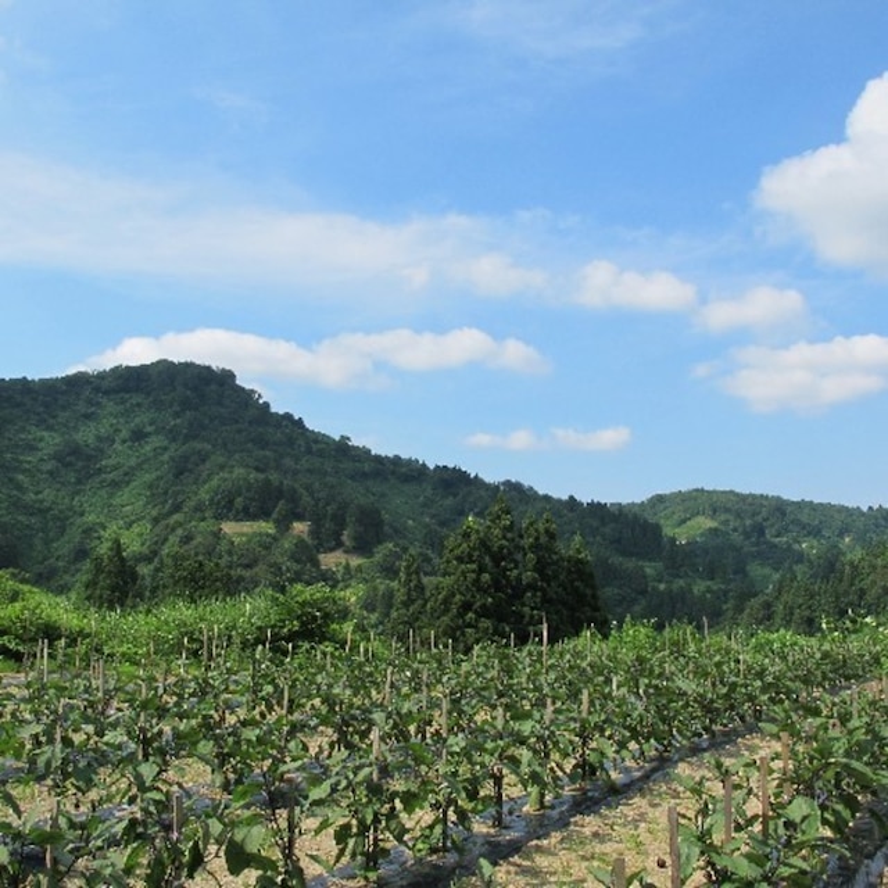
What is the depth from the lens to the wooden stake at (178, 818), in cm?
471.9
